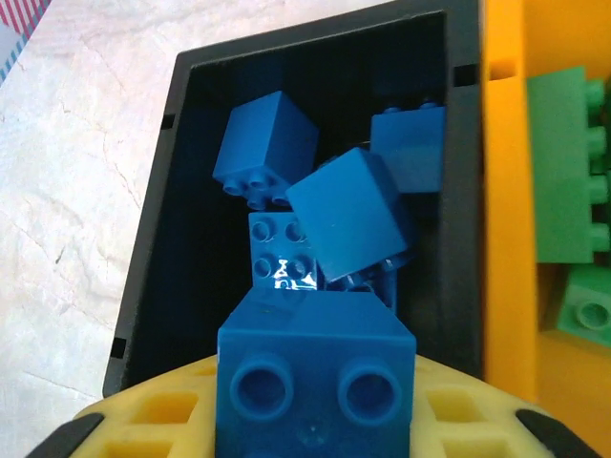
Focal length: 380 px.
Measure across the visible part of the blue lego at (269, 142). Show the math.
Real size ≈ 4.9 cm
Opposite edges: (232, 194), (295, 107)
Size in the image = √((295 - 232)² + (194 - 107)²) = 107 px
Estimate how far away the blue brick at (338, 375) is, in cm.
5.8
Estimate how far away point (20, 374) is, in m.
0.26
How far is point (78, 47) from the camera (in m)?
0.35
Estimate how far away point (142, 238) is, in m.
0.14
